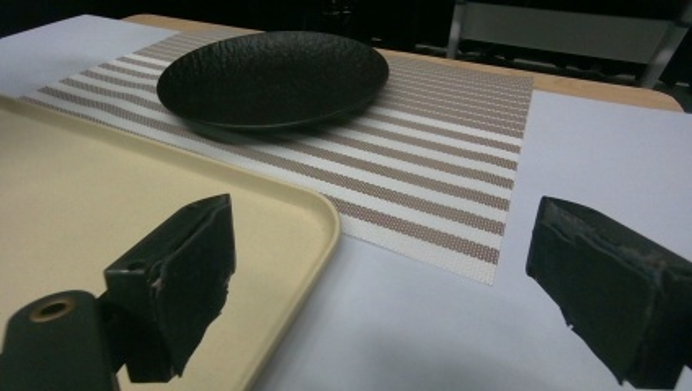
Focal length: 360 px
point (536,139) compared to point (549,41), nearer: point (536,139)
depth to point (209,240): 0.077 m
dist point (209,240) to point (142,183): 0.195 m
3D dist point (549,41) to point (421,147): 1.520 m
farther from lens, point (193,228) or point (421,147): point (421,147)
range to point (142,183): 0.238 m
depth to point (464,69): 0.397 m
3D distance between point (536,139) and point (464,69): 0.154 m
